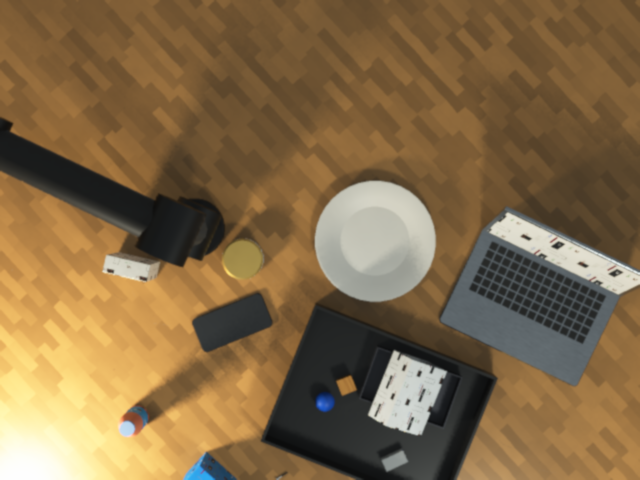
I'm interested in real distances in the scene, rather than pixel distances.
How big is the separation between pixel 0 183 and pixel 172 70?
0.43 metres

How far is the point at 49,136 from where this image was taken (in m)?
2.78

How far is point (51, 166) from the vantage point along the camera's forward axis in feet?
7.75

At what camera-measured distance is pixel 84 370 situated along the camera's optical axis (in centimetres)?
279.4

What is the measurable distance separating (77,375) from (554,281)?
1013 mm

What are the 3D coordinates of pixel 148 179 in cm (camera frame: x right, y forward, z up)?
(-35.7, 278.5, 12.6)

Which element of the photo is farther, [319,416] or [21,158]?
[319,416]

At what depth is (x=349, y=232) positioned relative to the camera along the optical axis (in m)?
2.78

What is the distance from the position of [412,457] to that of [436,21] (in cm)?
91.0

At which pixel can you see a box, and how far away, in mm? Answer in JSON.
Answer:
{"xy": [131, 266], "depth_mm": 2629}

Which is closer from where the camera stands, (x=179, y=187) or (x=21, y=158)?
(x=21, y=158)

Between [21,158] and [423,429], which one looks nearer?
[21,158]

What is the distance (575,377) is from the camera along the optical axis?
109.54 inches

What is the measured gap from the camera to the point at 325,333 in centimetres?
278.9

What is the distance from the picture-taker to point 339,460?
2.79 m

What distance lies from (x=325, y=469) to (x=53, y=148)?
87.8 centimetres

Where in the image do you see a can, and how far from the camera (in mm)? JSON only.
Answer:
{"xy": [242, 259], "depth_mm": 2754}

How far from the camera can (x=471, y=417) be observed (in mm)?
2793

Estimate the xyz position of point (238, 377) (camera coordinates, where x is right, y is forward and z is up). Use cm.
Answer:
(-17.0, 279.5, -28.7)
